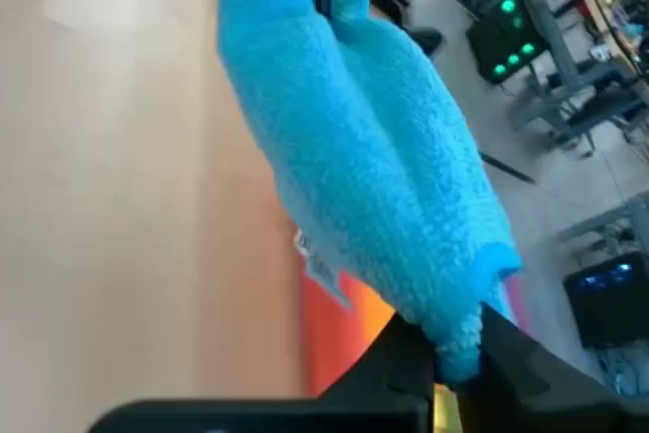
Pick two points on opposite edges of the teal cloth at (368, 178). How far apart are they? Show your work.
Real span ~ 4.4 cm
Edge pixels: (291, 212), (470, 134)
Span in the image = sqrt((470 - 291)**2 + (212 - 134)**2) = 195 px
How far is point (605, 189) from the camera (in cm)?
378.1
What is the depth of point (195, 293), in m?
0.244
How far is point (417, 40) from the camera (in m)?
0.471
